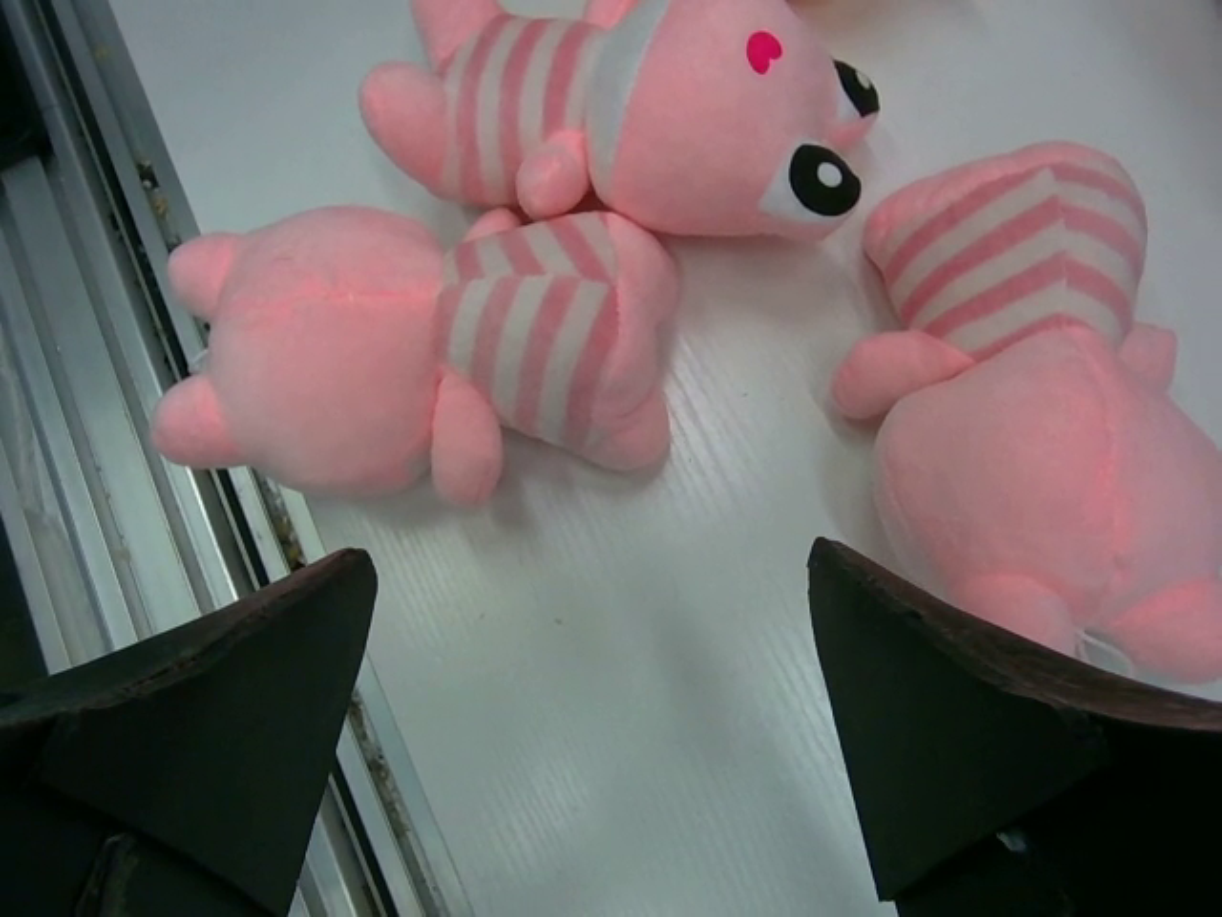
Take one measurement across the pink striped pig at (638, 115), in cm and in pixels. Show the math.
True size: about 20.2 cm
Endpoints: (363, 110), (872, 121)
Apparent size = sqrt((872 - 363)^2 + (121 - 110)^2) = 509 px
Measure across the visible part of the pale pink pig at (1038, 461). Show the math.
True size: about 16.9 cm
Endpoints: (948, 173), (1094, 639)
Apparent size = sqrt((1094 - 948)^2 + (639 - 173)^2) = 488 px
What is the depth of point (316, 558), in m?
0.333
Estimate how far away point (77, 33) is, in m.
0.402
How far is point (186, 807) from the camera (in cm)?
8.4
